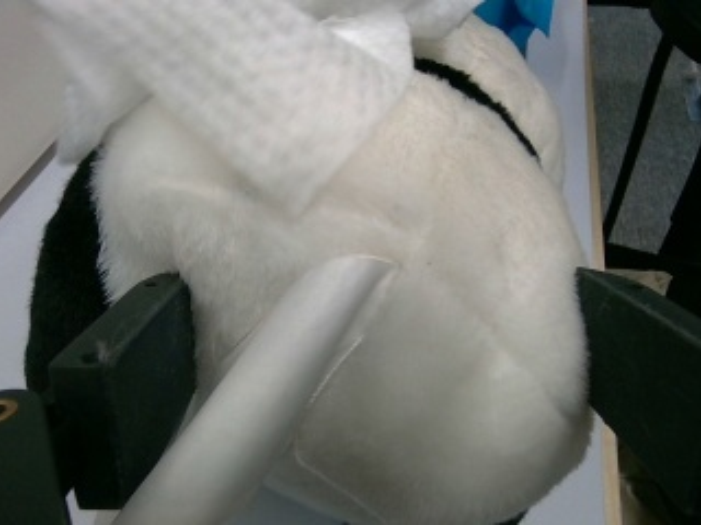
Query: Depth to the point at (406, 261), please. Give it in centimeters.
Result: 7.8 cm
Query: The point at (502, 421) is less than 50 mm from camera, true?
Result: no
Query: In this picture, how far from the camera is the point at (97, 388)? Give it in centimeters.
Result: 6.1 cm
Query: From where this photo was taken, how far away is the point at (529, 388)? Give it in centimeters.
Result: 8.1 cm
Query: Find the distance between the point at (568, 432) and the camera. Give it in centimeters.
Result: 8.4 cm
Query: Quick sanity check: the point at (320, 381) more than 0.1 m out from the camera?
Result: no
